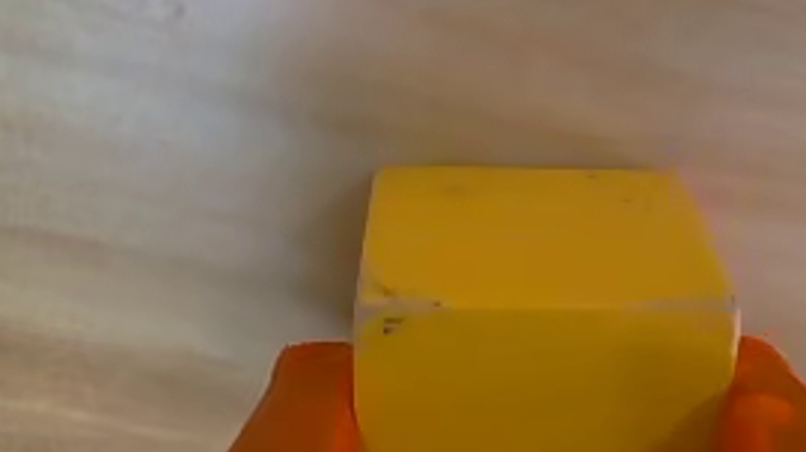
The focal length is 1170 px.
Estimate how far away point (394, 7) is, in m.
0.141
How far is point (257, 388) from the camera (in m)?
0.166
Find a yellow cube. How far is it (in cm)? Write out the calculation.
Location: (548, 310)
Edge pixels: (355, 386), (727, 386)
Apparent size = 727 − 355 = 372 px
True size ≈ 3.9 cm
Distance from the camera = focal length × true size / apparent size = 1170 × 3.9 / 372 = 12.3 cm
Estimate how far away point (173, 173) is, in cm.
15.0
